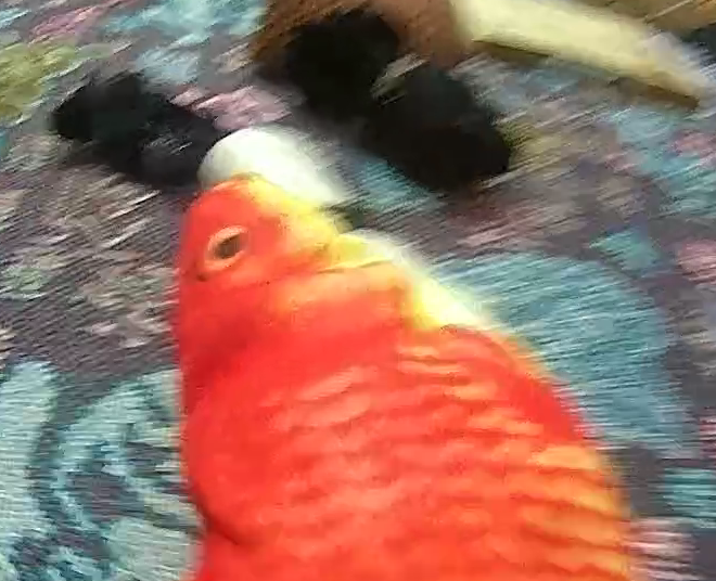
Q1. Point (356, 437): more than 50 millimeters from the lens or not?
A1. Yes

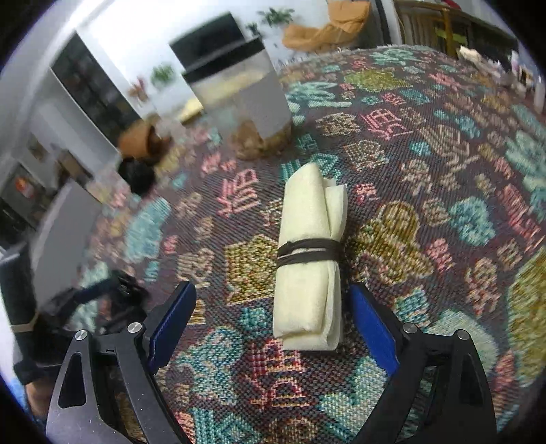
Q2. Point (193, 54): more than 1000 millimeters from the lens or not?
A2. Yes

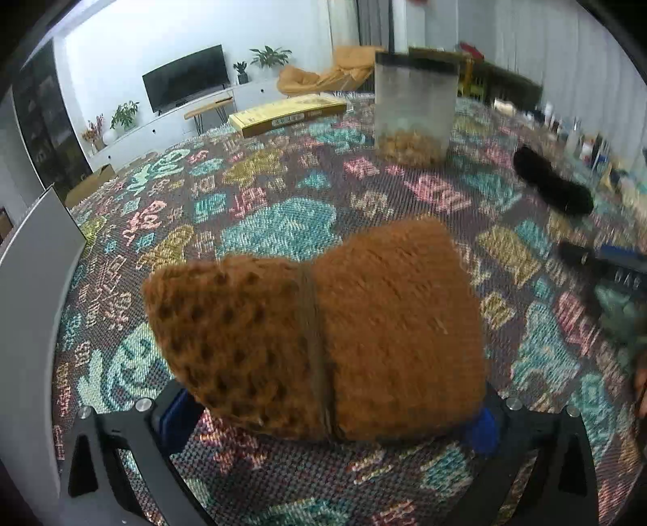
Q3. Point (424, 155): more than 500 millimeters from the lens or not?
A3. No

